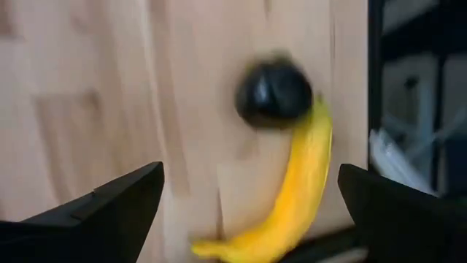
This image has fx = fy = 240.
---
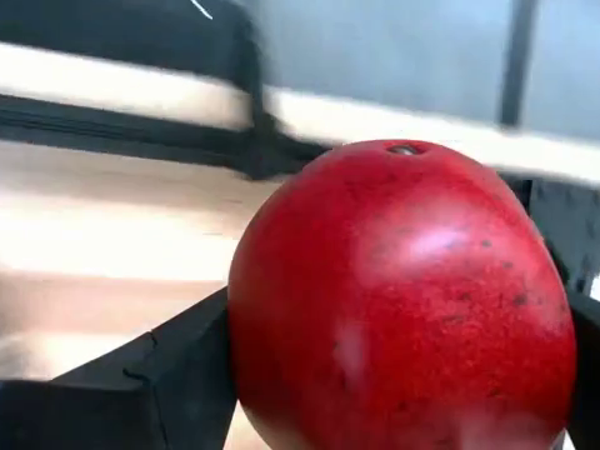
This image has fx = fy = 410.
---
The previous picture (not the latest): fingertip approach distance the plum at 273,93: 10 cm
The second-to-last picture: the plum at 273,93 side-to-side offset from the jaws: 2 cm right
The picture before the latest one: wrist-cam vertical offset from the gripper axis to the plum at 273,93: 2 cm up
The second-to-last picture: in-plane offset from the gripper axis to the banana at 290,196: 5 cm right, then 9 cm down
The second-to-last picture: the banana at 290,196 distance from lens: 24 cm
